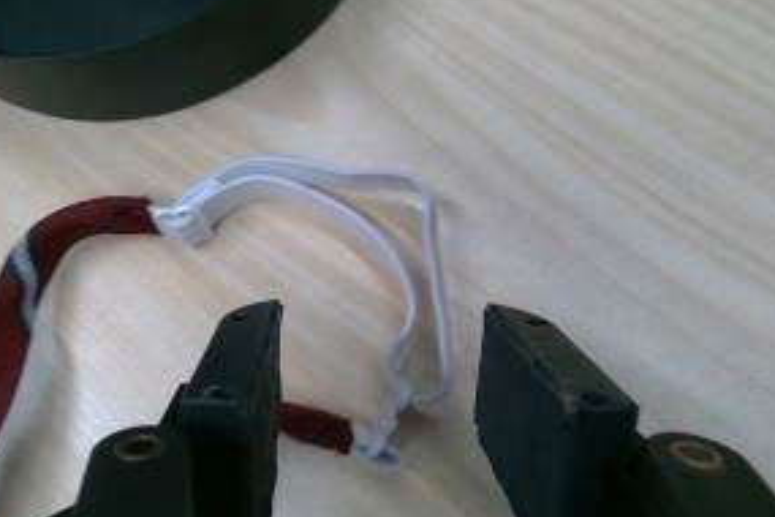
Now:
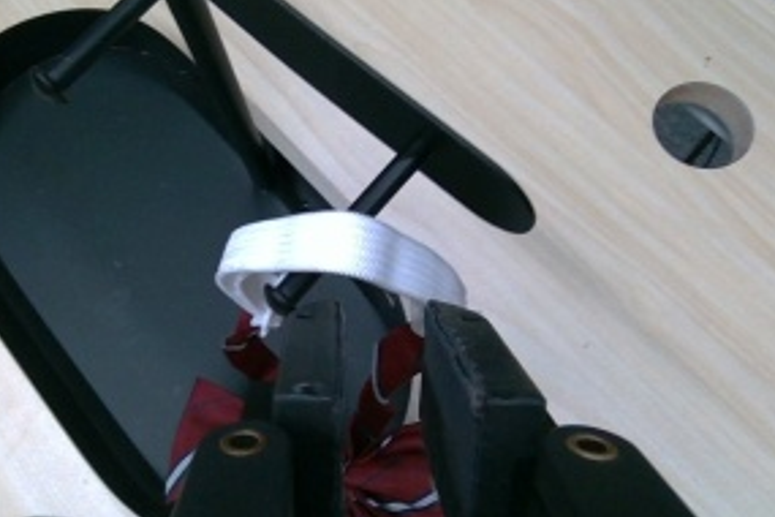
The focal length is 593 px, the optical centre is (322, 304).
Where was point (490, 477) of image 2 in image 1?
on the gripper
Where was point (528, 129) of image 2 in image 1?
out of view
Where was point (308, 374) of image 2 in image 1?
on the gripper
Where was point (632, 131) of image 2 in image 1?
out of view
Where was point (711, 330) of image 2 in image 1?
out of view
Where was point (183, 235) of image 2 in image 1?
out of view
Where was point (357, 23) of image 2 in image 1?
out of view
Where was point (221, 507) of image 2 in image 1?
on the gripper
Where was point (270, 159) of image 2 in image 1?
out of view
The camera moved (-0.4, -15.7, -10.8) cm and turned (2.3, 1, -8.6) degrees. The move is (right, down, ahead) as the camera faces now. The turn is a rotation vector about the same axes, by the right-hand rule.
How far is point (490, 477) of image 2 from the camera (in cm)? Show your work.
In image 1: it moves with the camera, so can't triangulate
Depth by eye ≈ 7.4 cm
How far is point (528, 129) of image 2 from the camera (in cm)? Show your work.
In image 1: out of view, so can't triangulate
Depth by eye ≈ 30.8 cm
